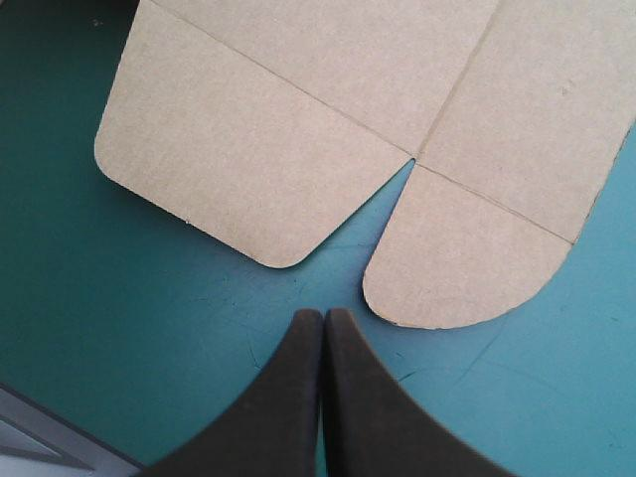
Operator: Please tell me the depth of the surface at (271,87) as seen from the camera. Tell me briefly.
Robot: Measured from the camera, the surface at (271,87) is 27.0 cm away.
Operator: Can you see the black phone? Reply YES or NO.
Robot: NO
